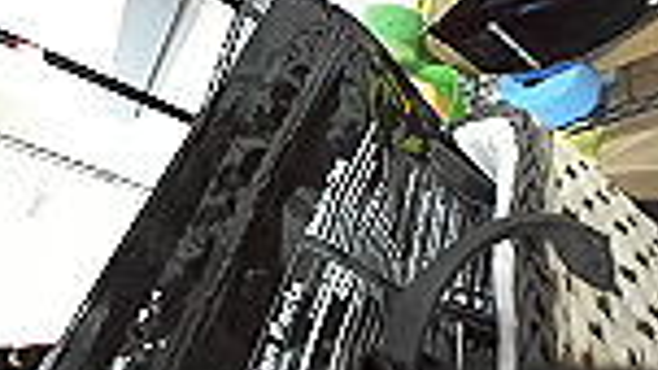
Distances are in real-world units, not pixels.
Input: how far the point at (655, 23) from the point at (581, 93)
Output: Approx. 11.6 cm.
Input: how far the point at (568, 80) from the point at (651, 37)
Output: Approx. 10.0 cm.
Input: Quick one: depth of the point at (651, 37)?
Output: Approx. 47.1 cm.
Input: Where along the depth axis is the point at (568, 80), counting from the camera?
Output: Approx. 54.9 cm.
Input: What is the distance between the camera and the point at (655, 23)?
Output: Approx. 46.2 cm.
